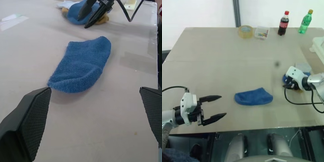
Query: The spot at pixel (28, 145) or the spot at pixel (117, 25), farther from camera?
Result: the spot at pixel (117, 25)
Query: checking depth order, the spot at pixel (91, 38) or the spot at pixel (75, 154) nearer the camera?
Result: the spot at pixel (75, 154)
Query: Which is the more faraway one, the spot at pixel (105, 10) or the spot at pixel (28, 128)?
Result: the spot at pixel (105, 10)
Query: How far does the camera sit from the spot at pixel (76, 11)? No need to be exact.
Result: 378 mm
